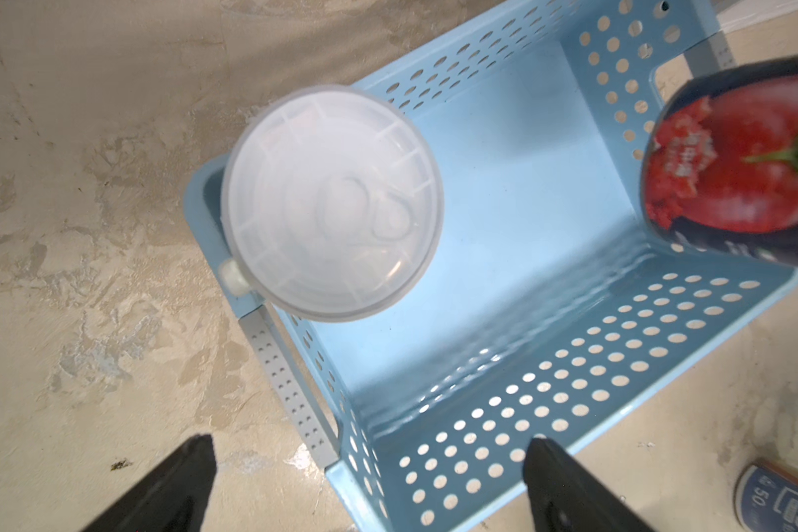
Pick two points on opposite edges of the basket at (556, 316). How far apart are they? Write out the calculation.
Physical size ≈ 21.4 cm
Edge pixels: (405, 56), (627, 412)
Size in pixels = √((627 - 405)² + (412 - 56)²) = 420 px
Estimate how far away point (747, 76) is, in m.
0.14
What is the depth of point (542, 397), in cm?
22.4
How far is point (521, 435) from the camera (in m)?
0.21
